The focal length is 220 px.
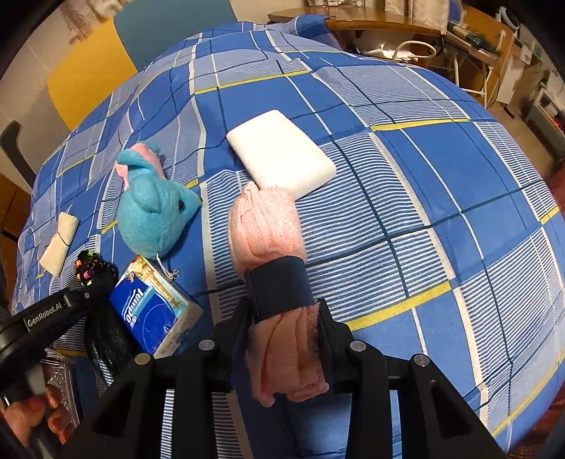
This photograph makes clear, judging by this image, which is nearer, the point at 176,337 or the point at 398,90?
the point at 176,337

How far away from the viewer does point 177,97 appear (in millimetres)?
245

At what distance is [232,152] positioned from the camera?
0.199m

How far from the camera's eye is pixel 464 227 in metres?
0.129

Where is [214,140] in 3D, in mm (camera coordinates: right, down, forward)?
(-74, -119, 212)

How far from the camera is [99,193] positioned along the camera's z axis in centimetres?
24.9

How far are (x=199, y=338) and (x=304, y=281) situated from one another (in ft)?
0.317

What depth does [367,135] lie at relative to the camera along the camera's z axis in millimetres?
176

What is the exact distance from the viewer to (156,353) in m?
0.123

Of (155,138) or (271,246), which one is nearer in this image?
(271,246)

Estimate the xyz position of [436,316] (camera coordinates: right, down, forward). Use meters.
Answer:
(0.106, 0.047, 0.114)

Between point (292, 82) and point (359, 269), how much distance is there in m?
0.252

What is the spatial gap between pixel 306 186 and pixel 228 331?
0.116 meters

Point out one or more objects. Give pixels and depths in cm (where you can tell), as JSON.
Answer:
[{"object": "rolled pink cloth", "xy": [264, 225], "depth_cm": 11.8}, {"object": "wooden desk", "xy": [371, 17]}, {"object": "blue tissue pack", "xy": [151, 310], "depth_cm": 13.1}, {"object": "dark band", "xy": [279, 286]}, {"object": "teal plush toy", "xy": [155, 215], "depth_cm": 12.9}]

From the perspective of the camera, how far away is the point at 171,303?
0.440ft

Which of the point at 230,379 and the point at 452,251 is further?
the point at 452,251

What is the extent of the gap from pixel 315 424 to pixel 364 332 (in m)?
0.071

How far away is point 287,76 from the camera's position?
0.762 feet
